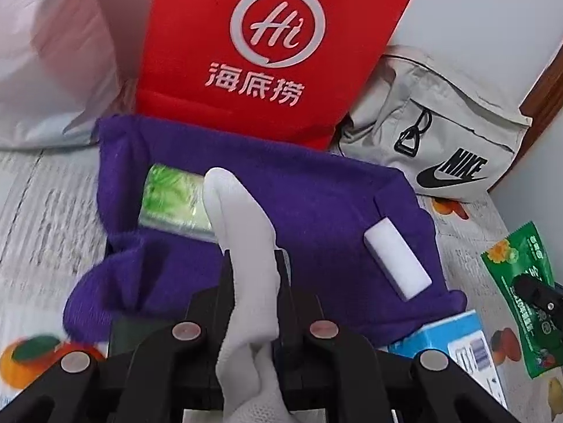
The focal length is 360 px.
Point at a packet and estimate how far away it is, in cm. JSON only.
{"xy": [170, 205], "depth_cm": 28.9}
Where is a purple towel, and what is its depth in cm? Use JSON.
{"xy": [319, 200], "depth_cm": 39.3}
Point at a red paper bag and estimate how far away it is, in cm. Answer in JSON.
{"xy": [280, 0], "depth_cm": 28.2}
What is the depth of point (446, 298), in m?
0.316
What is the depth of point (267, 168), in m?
0.387
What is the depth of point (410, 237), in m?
0.377
